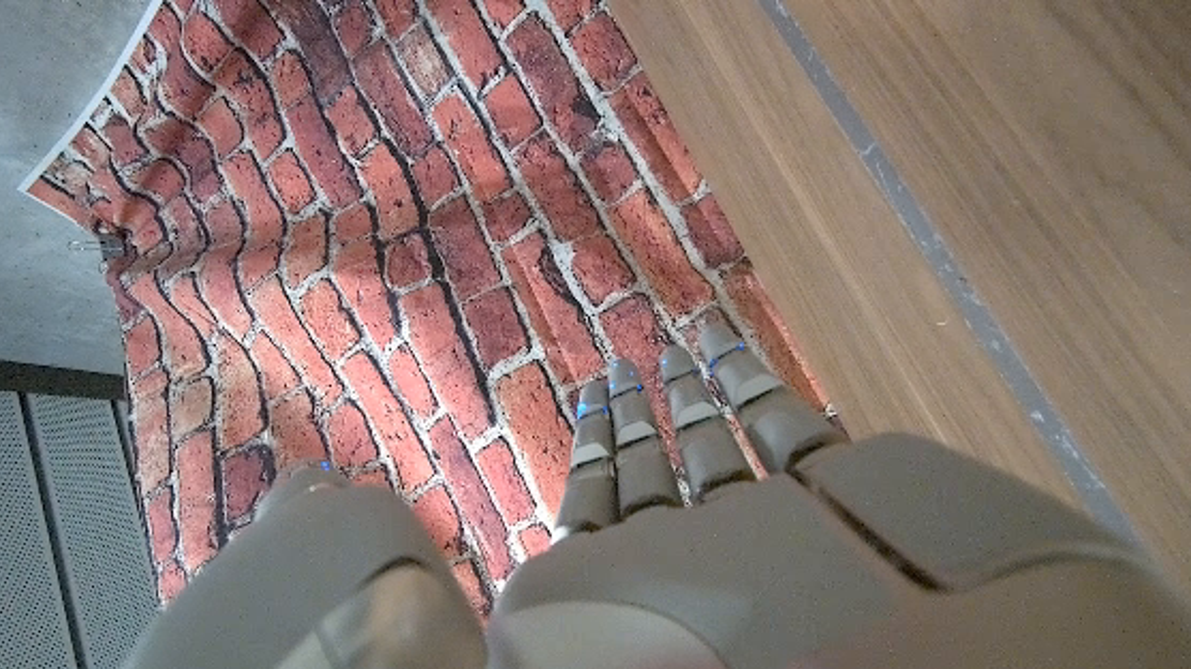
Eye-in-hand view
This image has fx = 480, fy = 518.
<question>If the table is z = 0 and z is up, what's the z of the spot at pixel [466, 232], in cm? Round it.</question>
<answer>roughly 28 cm</answer>
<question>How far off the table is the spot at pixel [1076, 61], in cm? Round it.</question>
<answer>roughly 0 cm</answer>
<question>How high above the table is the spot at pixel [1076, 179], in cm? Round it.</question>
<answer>roughly 0 cm</answer>
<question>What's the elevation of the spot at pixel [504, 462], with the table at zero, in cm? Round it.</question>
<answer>roughly 33 cm</answer>
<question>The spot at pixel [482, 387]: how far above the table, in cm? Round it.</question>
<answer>roughly 32 cm</answer>
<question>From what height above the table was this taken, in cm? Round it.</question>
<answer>roughly 16 cm</answer>
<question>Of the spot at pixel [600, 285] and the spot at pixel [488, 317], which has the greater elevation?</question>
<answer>the spot at pixel [488, 317]</answer>
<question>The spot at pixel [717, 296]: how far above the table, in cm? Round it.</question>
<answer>roughly 5 cm</answer>
